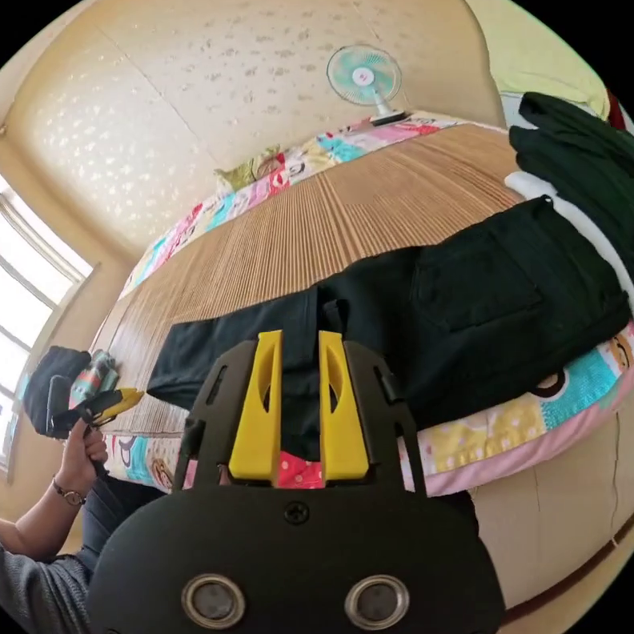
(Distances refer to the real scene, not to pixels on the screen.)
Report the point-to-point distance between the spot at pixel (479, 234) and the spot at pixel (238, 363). approximately 28.9 centimetres
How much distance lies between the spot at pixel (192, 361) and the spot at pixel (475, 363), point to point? approximately 37.7 centimetres
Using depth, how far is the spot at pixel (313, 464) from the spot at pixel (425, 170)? approximately 59.4 centimetres
